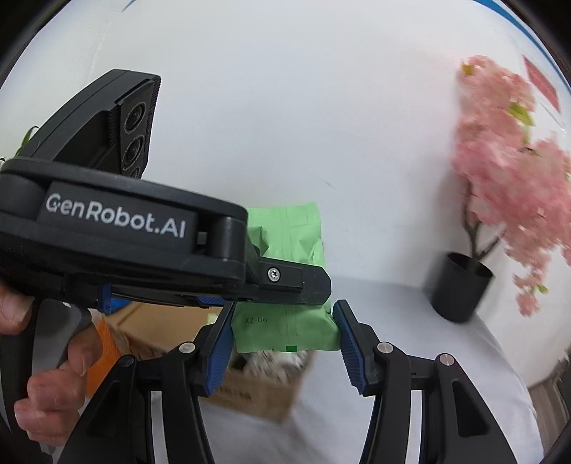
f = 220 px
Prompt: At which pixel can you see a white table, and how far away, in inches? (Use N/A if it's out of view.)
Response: [415, 416], 6.3 inches

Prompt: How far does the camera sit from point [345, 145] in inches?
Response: 14.0 inches

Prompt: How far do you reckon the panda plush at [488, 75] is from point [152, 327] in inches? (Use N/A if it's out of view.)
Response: N/A

